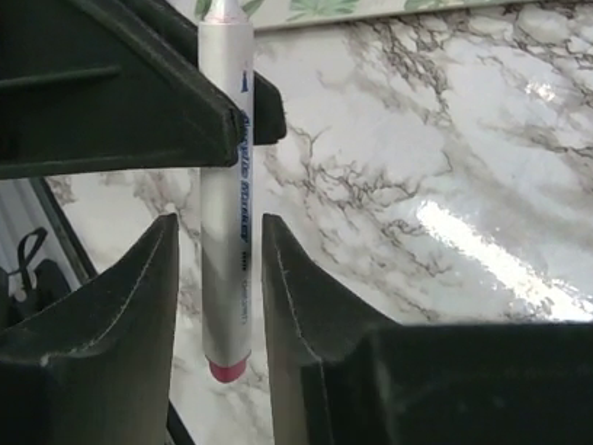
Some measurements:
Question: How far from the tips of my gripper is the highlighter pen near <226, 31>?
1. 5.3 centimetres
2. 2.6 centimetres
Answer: 1

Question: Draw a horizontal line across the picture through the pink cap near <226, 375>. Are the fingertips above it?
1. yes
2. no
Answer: 1

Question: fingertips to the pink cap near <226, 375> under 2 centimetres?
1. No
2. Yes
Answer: 1

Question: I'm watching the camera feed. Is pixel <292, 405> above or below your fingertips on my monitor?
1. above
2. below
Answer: 2

